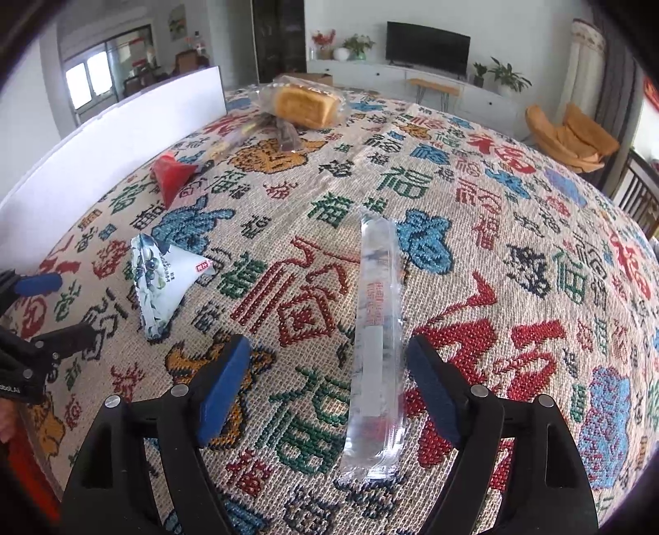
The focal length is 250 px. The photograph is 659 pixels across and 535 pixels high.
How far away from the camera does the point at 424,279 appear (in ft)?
0.47

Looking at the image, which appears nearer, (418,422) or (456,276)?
(418,422)

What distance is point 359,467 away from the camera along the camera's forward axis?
0.240 feet

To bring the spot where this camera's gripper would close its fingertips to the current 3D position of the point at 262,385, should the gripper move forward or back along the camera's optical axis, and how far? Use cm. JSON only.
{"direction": "back", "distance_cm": 2.4}

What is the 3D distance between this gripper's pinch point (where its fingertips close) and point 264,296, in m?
0.04

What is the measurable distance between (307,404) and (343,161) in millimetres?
212

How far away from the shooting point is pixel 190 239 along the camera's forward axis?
0.17 m

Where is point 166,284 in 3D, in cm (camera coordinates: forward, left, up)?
(11.4, 8.4, -0.6)

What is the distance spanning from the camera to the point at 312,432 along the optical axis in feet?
0.30

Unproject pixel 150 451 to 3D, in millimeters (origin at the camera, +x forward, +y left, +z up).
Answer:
(78, 86, -88)

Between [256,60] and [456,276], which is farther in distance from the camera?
[256,60]

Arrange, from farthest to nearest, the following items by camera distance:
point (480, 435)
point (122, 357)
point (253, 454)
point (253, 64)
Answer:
point (253, 64)
point (122, 357)
point (253, 454)
point (480, 435)

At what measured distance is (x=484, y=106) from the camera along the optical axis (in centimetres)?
168.2

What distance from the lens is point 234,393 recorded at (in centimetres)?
8.3

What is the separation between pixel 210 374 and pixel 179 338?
0.06m

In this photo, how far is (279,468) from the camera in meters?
0.08

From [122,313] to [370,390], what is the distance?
6.22 inches

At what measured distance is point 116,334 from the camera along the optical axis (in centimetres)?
11.8

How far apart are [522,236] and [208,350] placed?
0.782ft

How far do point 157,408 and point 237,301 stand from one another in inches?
3.10

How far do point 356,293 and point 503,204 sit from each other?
178mm

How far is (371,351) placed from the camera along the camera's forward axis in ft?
0.32

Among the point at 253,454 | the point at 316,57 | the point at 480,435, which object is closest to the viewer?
the point at 480,435

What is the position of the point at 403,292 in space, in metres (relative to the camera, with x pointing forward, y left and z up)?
(0.137, -0.043, -0.011)

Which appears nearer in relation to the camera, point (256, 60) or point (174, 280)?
point (174, 280)

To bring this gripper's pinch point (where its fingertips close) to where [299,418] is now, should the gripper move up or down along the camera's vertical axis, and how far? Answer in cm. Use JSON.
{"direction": "down", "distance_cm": 2.6}

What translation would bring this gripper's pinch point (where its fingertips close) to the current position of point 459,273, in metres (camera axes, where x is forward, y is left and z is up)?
(0.014, -0.081, 0.036)
